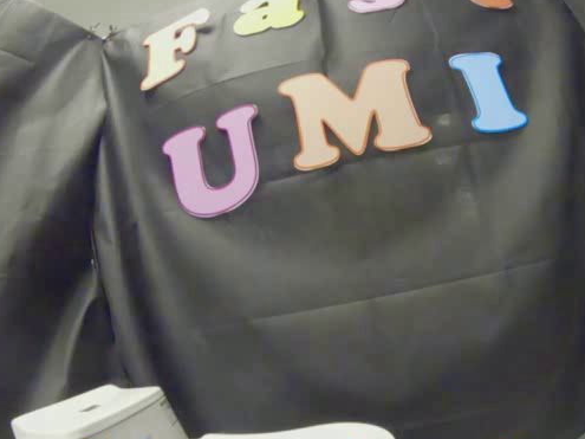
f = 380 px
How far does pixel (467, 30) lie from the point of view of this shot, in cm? Approx. 98.6 cm
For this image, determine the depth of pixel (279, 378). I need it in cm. Approx. 83.4 cm
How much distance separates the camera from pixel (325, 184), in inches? Approx. 36.8 in
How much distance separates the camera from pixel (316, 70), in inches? Approx. 41.7 in
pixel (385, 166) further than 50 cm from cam Yes
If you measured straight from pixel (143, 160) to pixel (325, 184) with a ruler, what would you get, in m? Approx. 0.607 m
